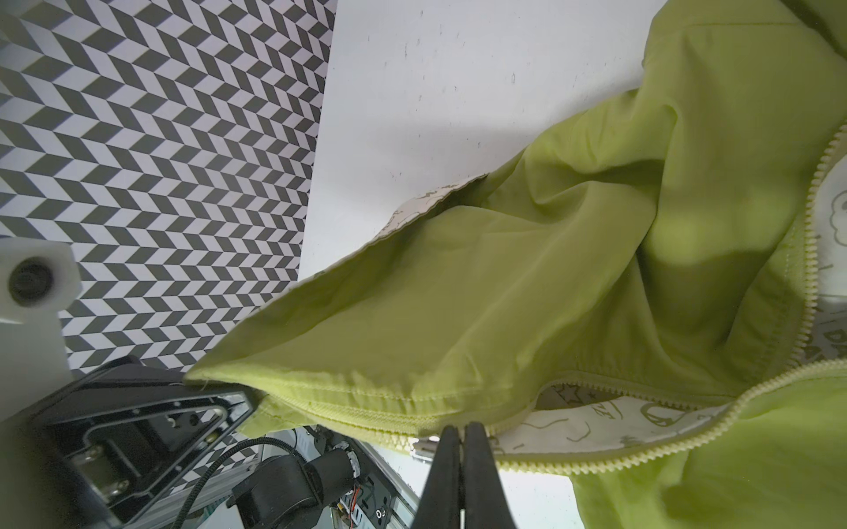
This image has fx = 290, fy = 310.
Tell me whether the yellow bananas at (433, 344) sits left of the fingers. I'd need a view that shows the yellow bananas, and this one doesn't.
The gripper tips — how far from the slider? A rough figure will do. 3cm
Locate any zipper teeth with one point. (643, 458)
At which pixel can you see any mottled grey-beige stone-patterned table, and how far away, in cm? I don't see the mottled grey-beige stone-patterned table anywhere in the frame.
